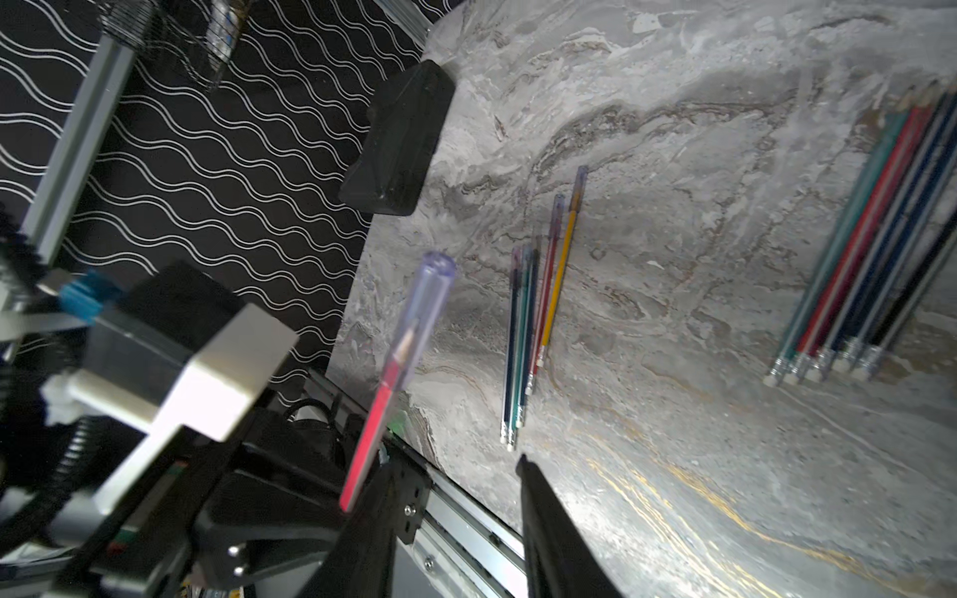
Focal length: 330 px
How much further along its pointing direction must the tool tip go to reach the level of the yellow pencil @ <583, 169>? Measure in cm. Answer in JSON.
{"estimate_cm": 29.9}
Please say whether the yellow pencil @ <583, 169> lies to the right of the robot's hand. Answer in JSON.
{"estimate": true}
